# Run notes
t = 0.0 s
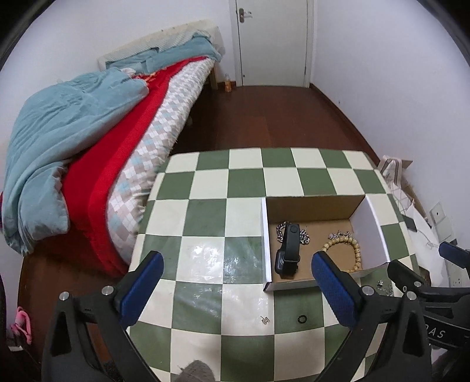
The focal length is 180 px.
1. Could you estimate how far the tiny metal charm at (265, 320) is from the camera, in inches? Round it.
8 in
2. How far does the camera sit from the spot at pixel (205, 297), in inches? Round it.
9 in
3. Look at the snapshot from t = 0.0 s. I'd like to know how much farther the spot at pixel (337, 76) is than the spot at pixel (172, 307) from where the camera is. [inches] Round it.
38 in
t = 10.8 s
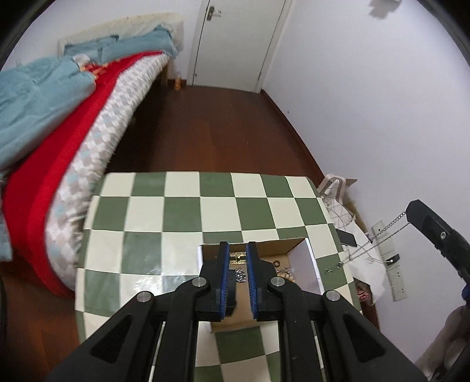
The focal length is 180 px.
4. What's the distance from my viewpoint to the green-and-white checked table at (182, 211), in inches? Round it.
13 in
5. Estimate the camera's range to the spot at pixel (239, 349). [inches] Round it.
8 in
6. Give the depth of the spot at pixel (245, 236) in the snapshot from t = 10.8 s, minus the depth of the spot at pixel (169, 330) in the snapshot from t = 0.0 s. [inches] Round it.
5 in
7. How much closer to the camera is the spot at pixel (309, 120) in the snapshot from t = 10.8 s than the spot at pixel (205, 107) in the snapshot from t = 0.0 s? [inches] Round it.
13 in
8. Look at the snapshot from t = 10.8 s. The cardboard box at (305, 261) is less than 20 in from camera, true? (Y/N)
Y
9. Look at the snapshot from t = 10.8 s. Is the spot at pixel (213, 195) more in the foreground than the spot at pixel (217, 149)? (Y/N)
Y
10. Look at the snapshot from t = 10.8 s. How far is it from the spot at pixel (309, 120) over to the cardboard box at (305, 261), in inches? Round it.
52 in
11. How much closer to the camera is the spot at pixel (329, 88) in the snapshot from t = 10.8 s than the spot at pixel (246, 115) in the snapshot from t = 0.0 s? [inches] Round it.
17 in
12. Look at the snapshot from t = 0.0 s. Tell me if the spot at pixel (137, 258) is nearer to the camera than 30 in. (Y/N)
Y
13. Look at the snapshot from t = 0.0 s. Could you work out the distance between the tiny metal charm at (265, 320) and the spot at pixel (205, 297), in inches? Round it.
4 in
